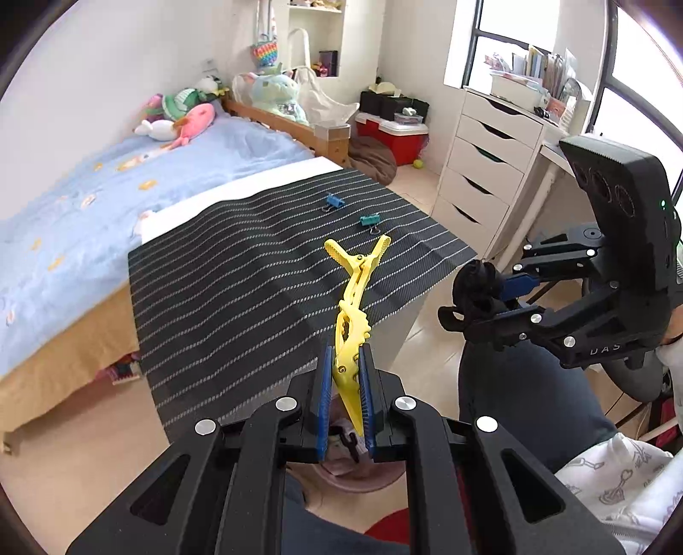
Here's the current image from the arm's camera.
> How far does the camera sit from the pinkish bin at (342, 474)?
approx. 50.3 cm
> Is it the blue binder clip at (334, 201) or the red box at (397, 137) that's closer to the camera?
the blue binder clip
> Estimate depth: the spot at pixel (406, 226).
approx. 36.5 cm
